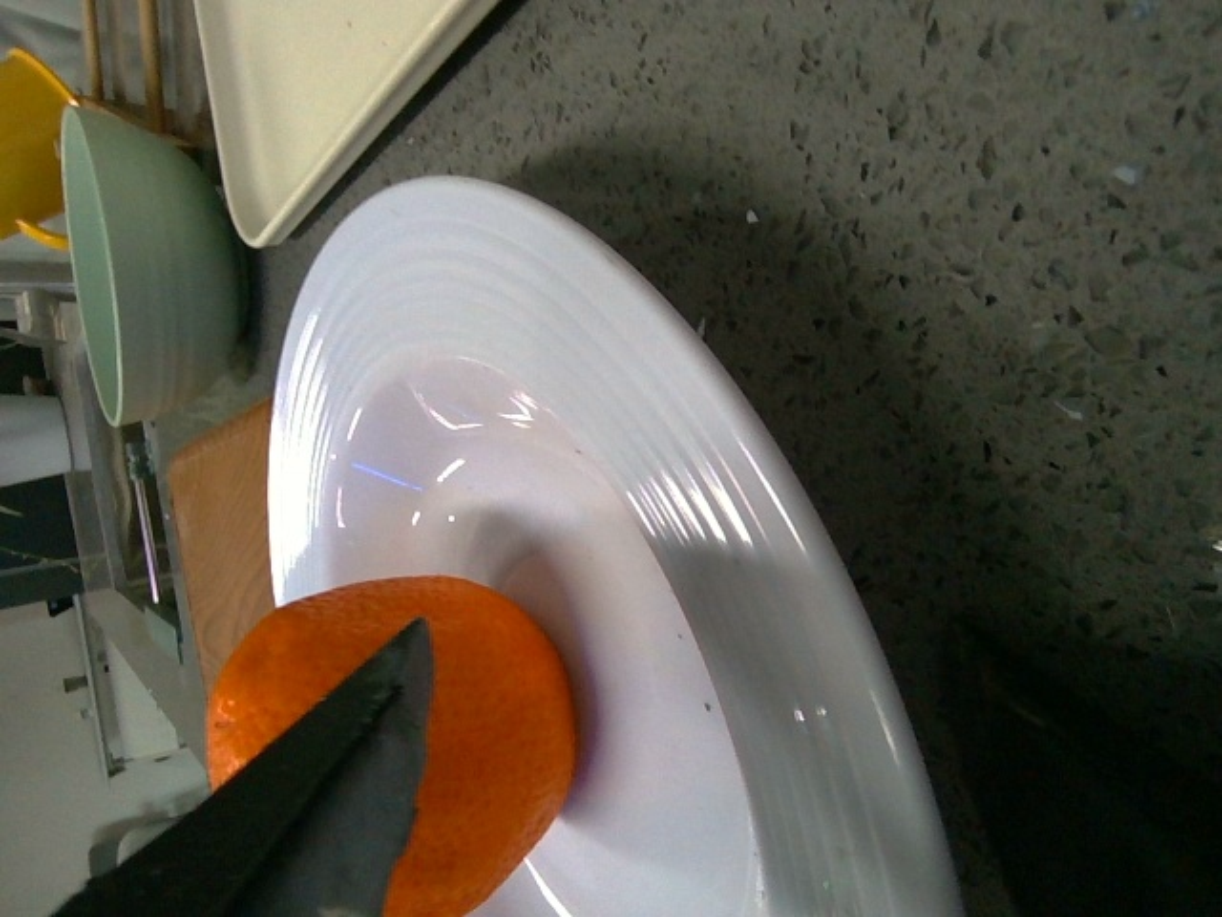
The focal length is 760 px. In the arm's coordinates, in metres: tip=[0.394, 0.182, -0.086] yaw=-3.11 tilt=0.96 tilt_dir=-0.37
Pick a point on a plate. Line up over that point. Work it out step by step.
Plate: at (690, 619)
Spot straight below the gripper: (671, 638)
Offset right in the picture ≈ 0.007 m
Offset up in the picture ≈ 0.006 m
Picture right, in the arm's axes = (cos(yaw), sin(yaw)) = (cos(-3.11), sin(-3.11)) = (-1.000, -0.032)
Picture up, in the arm's axes = (-sin(yaw), cos(yaw)) = (0.032, -1.000)
Move = offset right * picture right + offset up * picture up = 0.007 * (-1.000, -0.032) + 0.006 * (0.032, -1.000) = (-0.007, -0.006) m
New position = tip + move = (0.394, 0.182) + (-0.007, -0.006) = (0.387, 0.176) m
Length of the move = sqrt((-0.007)^2 + (-0.006)^2) = 0.009 m
Already lined up (within 0.02 m)? 0.009 < 0.02, so yes
